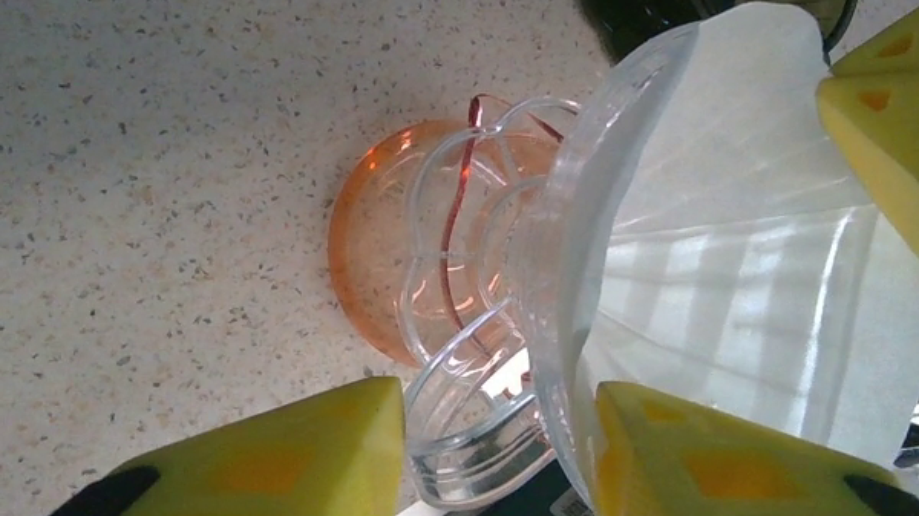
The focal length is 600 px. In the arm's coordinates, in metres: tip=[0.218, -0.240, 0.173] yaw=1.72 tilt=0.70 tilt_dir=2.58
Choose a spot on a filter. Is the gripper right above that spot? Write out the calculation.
Filter: at (751, 256)
Where the gripper would land: (301, 291)
Error right in the image ~ 0.089 m
Error up in the image ~ 0.020 m
Image right, in the arm's axes = (cos(yaw), sin(yaw)) = (cos(1.72), sin(1.72)) = (-0.149, 0.989)
Image up, in the arm's axes = (-sin(yaw), cos(yaw)) = (-0.989, -0.149)
Move = error right * image right + error up * image up = 0.089 * (-0.149, 0.989) + 0.020 * (-0.989, -0.149) = (-0.033, 0.085) m
Target = tip + move = (0.218, -0.240) + (-0.033, 0.085) = (0.185, -0.155) m
Distance to move = sqrt((-0.033)**2 + 0.085**2) = 0.091 m
Lined up (within 0.02 m)? 0.091 >= 0.02, so no
